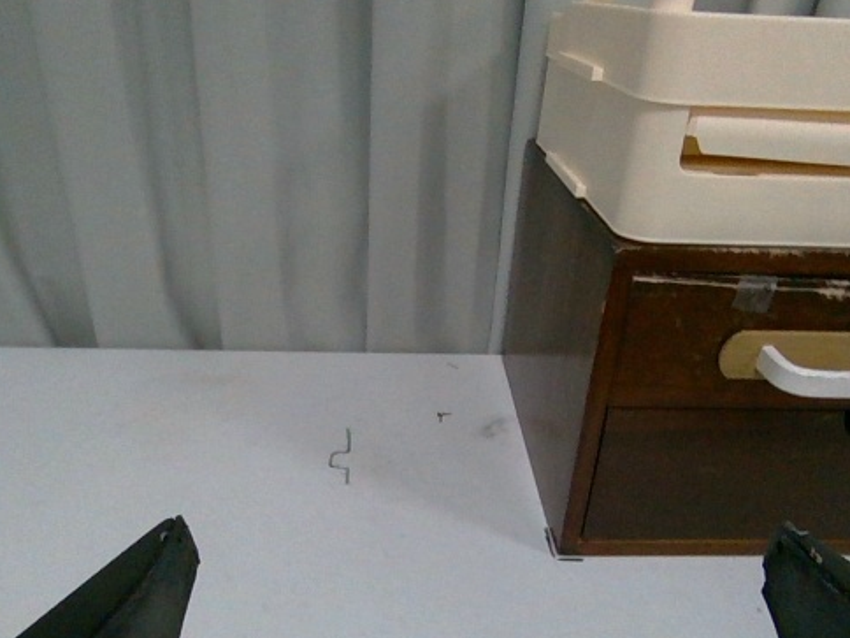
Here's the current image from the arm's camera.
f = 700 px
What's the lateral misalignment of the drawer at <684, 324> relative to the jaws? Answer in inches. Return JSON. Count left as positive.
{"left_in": -5.6}
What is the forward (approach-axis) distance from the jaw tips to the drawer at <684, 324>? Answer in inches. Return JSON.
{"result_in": 10.3}
